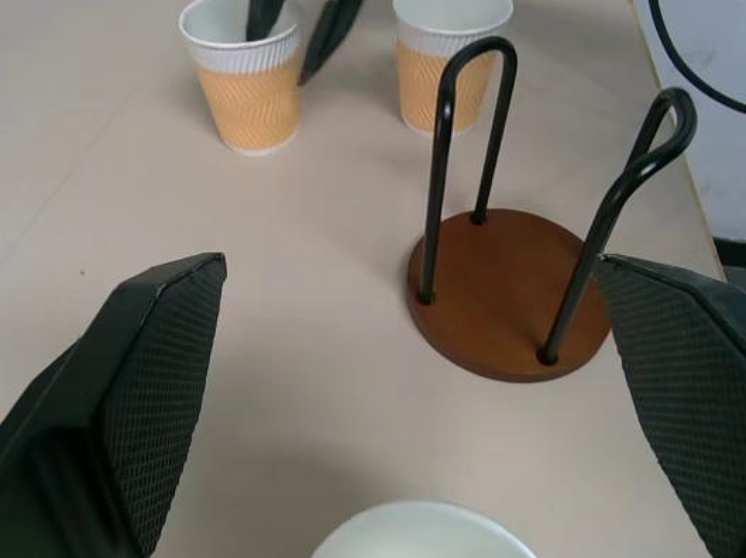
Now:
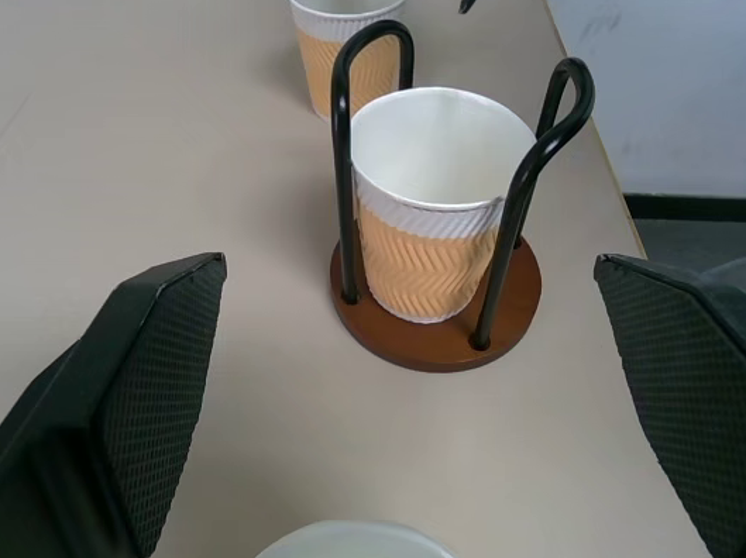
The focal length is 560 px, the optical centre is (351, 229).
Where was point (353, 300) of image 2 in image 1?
[426, 301]
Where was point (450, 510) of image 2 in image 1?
[504, 514]
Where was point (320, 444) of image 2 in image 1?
[384, 433]
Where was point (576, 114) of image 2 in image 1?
[675, 141]
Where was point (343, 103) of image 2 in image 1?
[448, 110]
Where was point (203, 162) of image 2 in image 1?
[296, 159]
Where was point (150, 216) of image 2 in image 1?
[243, 203]
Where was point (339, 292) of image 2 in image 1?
[414, 292]
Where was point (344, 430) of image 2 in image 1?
[408, 423]
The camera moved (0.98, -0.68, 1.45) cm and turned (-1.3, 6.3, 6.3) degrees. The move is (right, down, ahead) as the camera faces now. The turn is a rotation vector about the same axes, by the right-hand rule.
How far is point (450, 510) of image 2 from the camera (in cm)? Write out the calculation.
Match in image 1: (504, 514)
Lens distortion: small
Without the rotation = (504, 514) rotated by (1.3, -6.3, -6.3) degrees = (467, 477)
Disparity in y = 477 - 510 = -33 px
Pixels from centre = 477 - 229 = 248 px
Depth = (focal length * move down - pixels from centre * move ahead) / disparity = (560 * (-0.68) - 248 * 1.45) / (-33) = (-380.8 - 359.6) / (-33) = -740.4 / (-33) = 22.4 cm
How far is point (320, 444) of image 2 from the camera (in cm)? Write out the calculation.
Match in image 1: (384, 433)
Lens distortion: small
Without the rotation = (384, 433) rotated by (1.3, -6.3, -6.3) degrees = (344, 417)
Disparity in y = 417 - 444 = -27 px
Pixels from centre = 417 - 229 = 188 px
Depth = (focal length * move down - pixels from centre * move ahead) / disparity = (560 * (-0.68) - 188 * 1.45) / (-27) = (-380.8 - 272.6) / (-27) = -653.4 / (-27) = 24.2 cm
